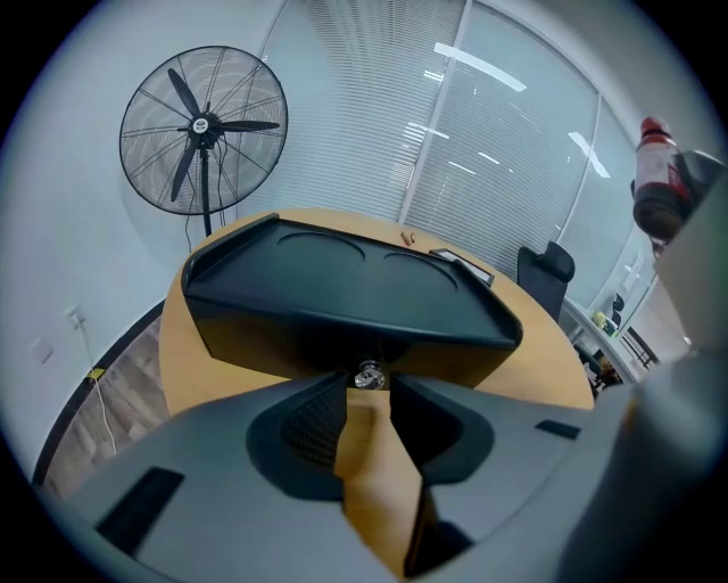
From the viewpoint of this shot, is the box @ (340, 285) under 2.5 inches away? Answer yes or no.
no

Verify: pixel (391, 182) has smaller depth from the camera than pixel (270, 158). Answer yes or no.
no

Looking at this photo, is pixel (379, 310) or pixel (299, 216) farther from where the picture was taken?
pixel (299, 216)

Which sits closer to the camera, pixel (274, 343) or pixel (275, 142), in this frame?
pixel (274, 343)

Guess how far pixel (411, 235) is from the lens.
25.8 inches

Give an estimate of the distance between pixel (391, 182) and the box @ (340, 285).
35.8 inches

